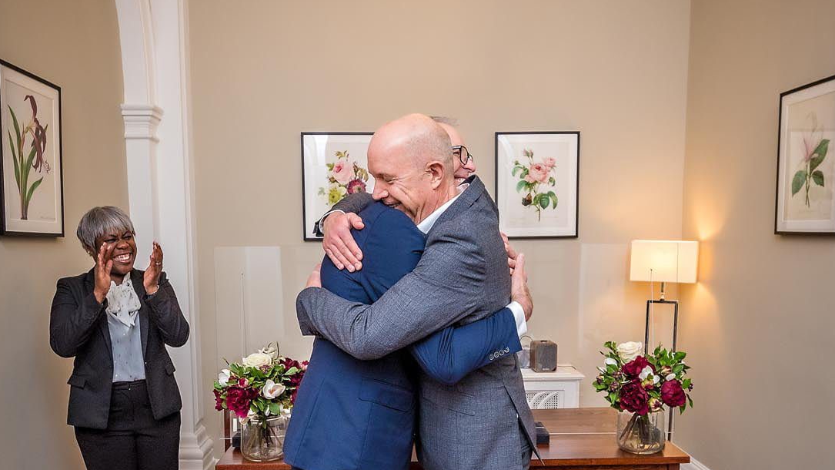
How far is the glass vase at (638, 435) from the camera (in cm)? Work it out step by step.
Endpoints: (616, 434), (665, 434)
True size ≈ 18.7 cm
Size in the image = 665 − 616 = 49 px
Focal length ≈ 710 px
Distance = focal length × true size ÷ size in the image = 710 × 18.7 ÷ 49 = 271.0 cm
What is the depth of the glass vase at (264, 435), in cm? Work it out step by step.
Endpoints: (240, 437), (285, 437)
True size ≈ 17.3 cm
Size in the image = 285 − 240 = 45 px
Distance = focal length × true size ÷ size in the image = 710 × 17.3 ÷ 45 = 273.0 cm
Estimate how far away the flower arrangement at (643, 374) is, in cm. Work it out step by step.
Endpoints: (593, 384), (692, 384)
True size ≈ 38.4 cm
Size in the image = 692 − 593 = 99 px
Distance = focal length × true size ÷ size in the image = 710 × 38.4 ÷ 99 = 275.4 cm
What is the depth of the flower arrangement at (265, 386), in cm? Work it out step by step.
Endpoints: (214, 383), (300, 383)
True size ≈ 32.7 cm
Size in the image = 300 − 214 = 86 px
Distance = focal length × true size ÷ size in the image = 710 × 32.7 ÷ 86 = 270.0 cm
